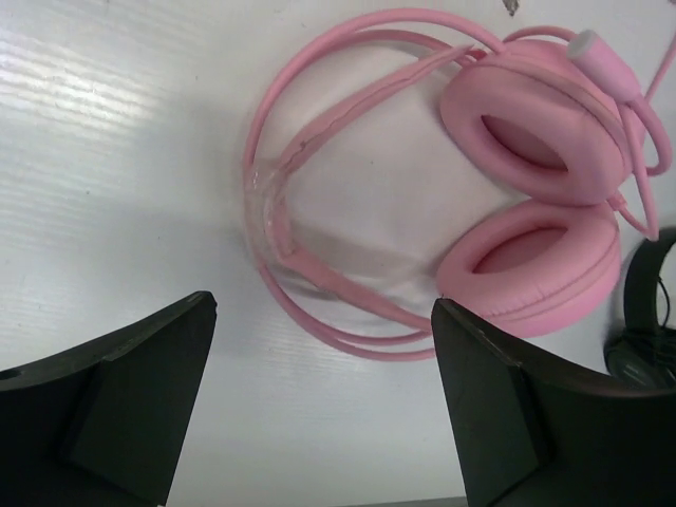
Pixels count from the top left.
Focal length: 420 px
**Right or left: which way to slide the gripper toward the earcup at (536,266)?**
right

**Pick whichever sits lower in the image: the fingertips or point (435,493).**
point (435,493)

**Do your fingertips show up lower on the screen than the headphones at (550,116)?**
yes

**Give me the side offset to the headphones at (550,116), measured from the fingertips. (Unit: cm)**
10.3 cm to the right

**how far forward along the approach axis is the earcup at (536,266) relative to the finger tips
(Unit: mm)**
53 mm

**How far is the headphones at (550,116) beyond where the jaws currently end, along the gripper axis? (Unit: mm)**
90 mm

